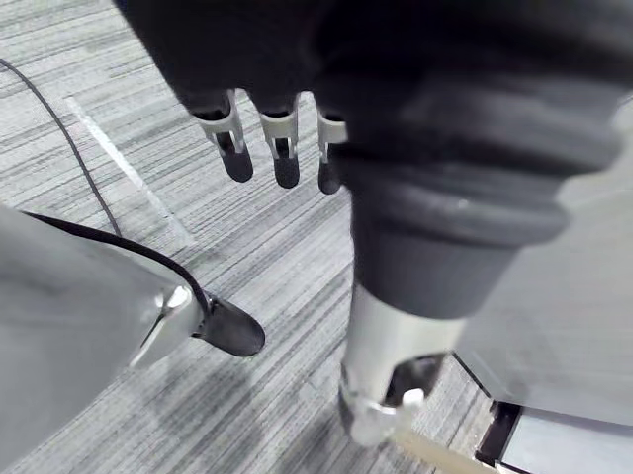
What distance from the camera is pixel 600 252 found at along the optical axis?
0.304 m

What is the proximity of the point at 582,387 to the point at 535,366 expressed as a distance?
0.204ft

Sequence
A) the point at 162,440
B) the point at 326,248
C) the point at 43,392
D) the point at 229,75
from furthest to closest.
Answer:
1. the point at 326,248
2. the point at 162,440
3. the point at 43,392
4. the point at 229,75

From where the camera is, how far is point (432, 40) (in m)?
0.048

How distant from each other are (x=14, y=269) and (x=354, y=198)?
0.113 metres

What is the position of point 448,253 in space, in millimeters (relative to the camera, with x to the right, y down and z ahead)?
(27, 2, 65)

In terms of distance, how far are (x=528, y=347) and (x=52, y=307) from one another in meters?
0.576

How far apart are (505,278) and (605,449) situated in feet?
1.209

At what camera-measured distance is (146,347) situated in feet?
0.655

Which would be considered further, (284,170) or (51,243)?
(284,170)

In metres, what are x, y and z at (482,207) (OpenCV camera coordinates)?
(0.031, -0.008, 0.059)

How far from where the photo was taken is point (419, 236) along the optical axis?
0.064 m

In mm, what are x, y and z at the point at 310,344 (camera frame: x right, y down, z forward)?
(-25, 186, 567)

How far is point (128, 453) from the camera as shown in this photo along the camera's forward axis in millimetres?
442

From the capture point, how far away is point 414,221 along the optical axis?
0.204 ft

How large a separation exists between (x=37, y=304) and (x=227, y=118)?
93 mm

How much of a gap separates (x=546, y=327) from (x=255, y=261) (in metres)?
0.479

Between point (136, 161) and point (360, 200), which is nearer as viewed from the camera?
point (360, 200)

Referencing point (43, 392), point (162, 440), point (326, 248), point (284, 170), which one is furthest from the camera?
point (326, 248)

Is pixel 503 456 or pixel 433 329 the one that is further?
pixel 503 456

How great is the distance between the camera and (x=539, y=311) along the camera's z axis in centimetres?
41.1

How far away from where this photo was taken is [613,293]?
1.059 ft

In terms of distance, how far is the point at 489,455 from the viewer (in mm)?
607
